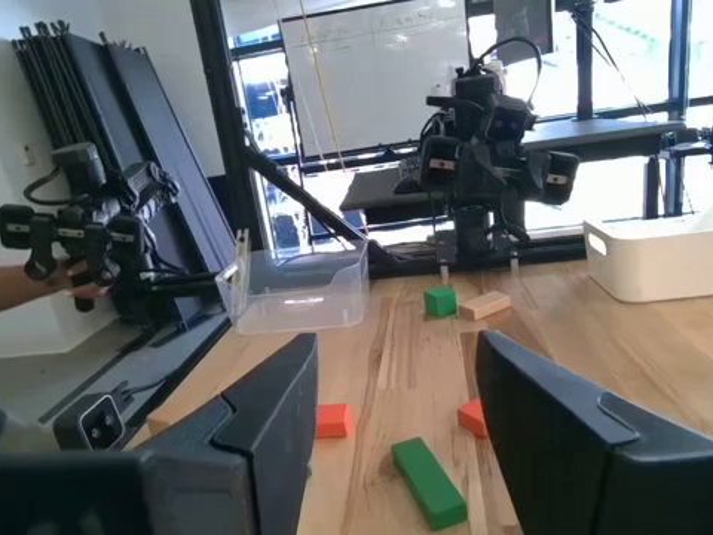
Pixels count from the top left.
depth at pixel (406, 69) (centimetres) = 309.6
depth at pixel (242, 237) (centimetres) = 79.4
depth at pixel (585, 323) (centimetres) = 54.6
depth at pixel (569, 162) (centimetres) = 57.8
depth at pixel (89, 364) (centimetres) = 272.1
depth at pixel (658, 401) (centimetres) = 39.8
